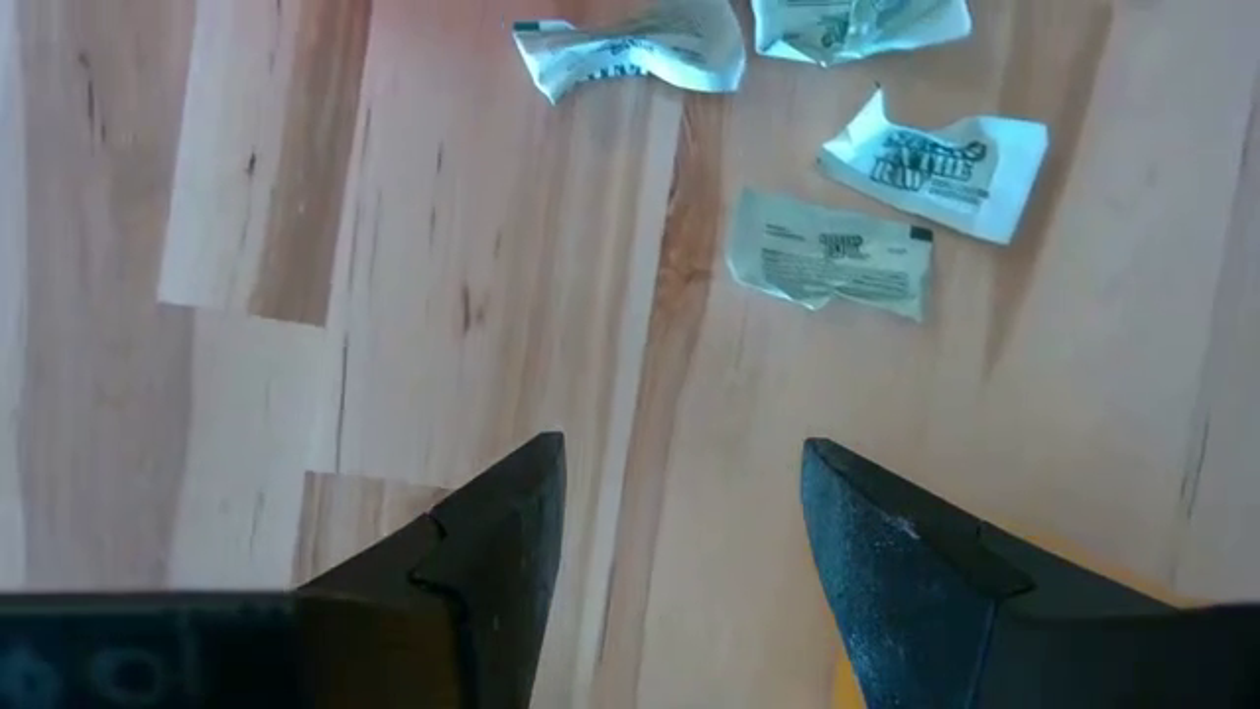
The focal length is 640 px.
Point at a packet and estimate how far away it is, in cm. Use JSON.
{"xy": [951, 174], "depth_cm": 18.5}
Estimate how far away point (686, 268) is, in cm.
18.1
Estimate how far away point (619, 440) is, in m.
0.18
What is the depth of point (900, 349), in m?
0.19
